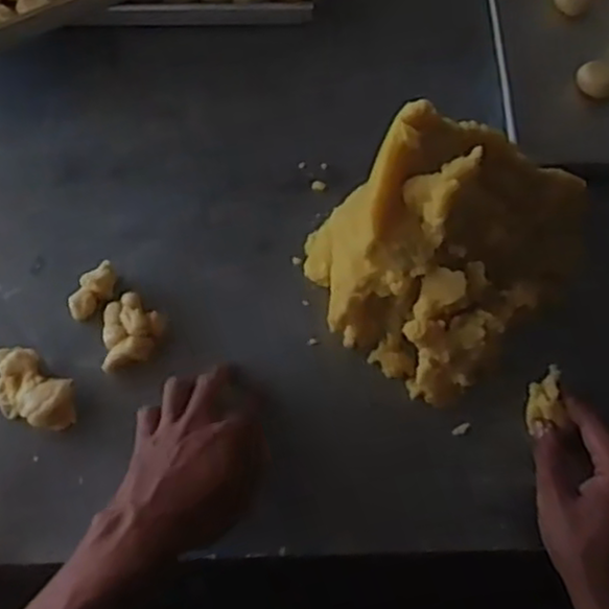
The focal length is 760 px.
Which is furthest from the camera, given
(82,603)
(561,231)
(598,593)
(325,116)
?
(325,116)

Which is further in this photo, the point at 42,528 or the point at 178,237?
the point at 178,237

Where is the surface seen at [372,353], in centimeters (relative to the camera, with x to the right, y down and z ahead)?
(5.3, 3.9, 60.7)

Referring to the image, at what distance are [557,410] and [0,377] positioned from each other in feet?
1.358

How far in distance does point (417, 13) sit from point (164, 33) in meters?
0.256

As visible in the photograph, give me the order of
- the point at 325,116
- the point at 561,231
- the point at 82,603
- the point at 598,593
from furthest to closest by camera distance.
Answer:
the point at 325,116 > the point at 561,231 > the point at 598,593 > the point at 82,603

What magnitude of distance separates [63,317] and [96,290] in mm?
36

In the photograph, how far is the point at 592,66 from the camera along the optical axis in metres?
0.726

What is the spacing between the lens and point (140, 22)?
75.0cm

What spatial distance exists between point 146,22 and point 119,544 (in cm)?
53.0

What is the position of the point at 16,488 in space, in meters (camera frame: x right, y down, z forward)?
(-0.210, 0.134, 0.543)

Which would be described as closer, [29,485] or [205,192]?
[29,485]

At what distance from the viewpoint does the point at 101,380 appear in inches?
23.01

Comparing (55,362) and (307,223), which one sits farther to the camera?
(307,223)

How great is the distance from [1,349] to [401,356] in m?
0.313

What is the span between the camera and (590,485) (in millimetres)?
513

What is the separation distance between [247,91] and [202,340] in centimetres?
26.8

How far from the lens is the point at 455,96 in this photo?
2.399ft

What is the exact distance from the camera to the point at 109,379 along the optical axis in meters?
0.585

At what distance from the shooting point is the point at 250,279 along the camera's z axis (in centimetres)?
64.0

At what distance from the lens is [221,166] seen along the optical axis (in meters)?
0.700

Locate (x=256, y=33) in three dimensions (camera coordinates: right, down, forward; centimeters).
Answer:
(-4.8, -27.1, 76.3)

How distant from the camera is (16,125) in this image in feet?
2.281
